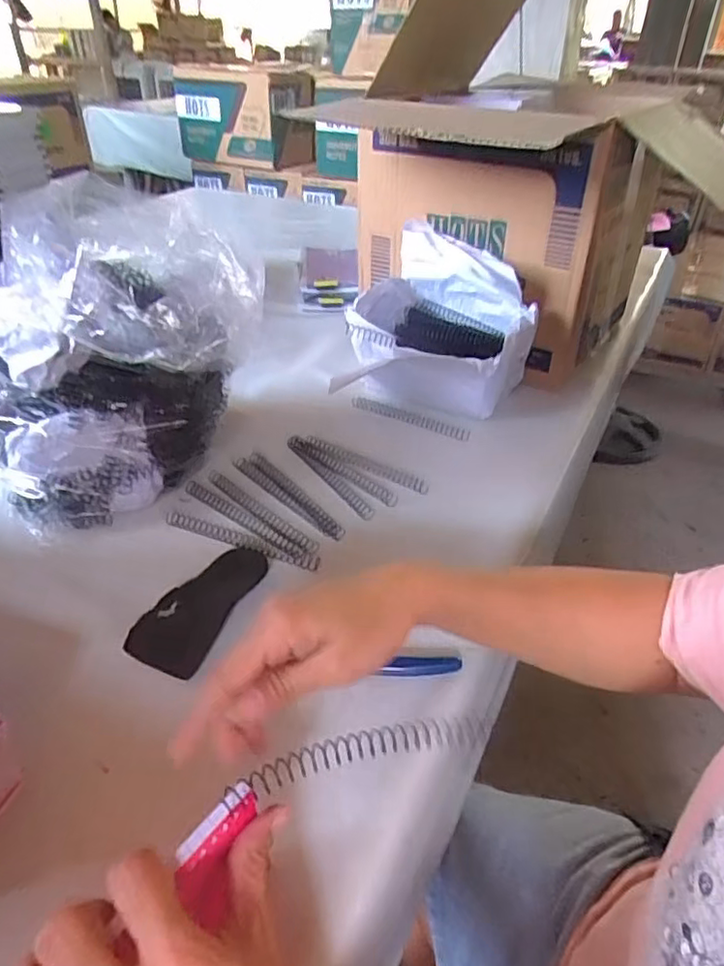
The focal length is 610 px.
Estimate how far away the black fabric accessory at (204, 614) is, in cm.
46.4
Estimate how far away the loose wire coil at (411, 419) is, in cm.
69.5
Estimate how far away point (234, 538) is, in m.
0.524
